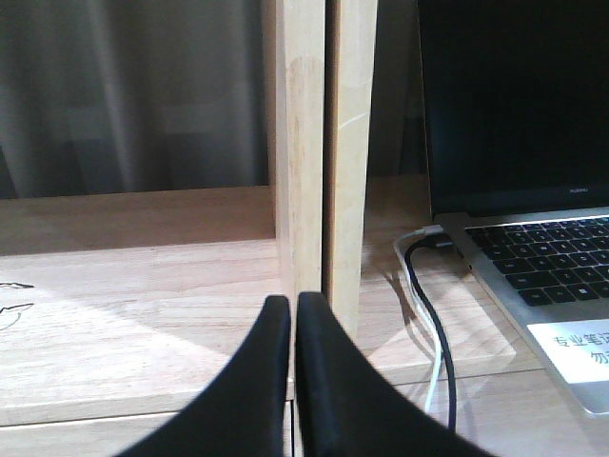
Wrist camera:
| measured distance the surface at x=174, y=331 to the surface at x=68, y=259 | 5.9 inches |
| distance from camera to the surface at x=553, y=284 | 14.1 inches |
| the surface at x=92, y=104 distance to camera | 22.8 inches |
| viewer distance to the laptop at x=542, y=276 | 14.5 inches |
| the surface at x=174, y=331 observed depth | 13.1 inches |
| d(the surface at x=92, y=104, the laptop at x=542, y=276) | 20.5 inches |
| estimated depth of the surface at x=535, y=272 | 14.7 inches |
